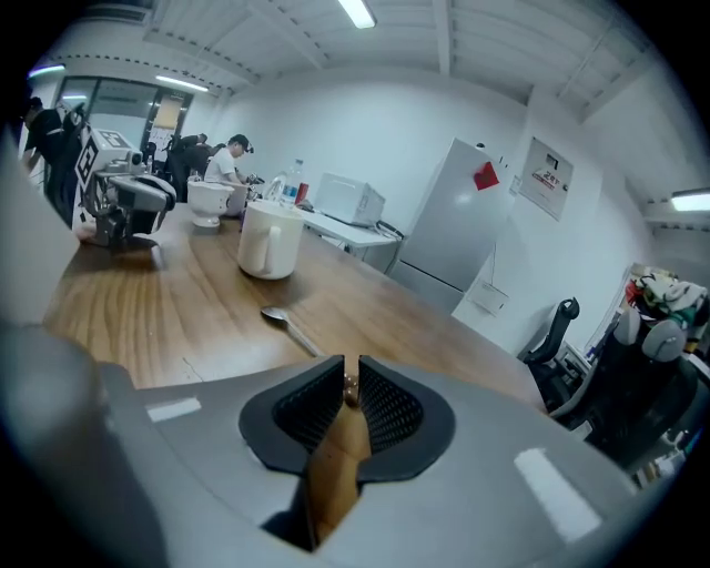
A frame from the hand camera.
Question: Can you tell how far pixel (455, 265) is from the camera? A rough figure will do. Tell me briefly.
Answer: 0.89 m.

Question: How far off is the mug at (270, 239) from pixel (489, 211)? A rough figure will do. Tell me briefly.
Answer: Close to 1.07 m.

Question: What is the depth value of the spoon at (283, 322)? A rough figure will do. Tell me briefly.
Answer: Estimated at 0.16 m.

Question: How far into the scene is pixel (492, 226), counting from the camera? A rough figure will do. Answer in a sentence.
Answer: I'd say 0.76 m.

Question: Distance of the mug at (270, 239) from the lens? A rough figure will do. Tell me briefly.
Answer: Somewhere near 0.16 m.

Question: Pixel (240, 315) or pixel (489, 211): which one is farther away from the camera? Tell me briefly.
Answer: Farther: pixel (489, 211)

